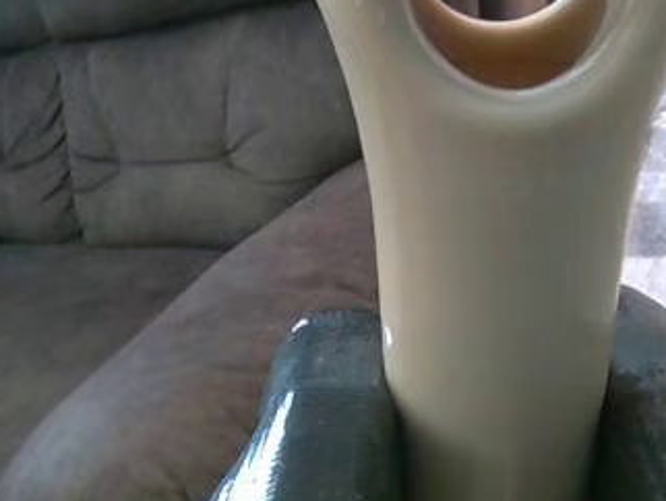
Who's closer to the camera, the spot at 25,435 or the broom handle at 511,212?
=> The broom handle at 511,212
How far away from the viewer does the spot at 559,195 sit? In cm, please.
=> 6.0 centimetres
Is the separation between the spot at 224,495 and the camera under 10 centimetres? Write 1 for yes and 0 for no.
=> 1
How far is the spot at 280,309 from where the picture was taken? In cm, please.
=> 82.8 centimetres
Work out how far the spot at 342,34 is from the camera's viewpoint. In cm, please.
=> 6.3 centimetres
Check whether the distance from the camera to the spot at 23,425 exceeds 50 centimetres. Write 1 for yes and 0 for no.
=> 1
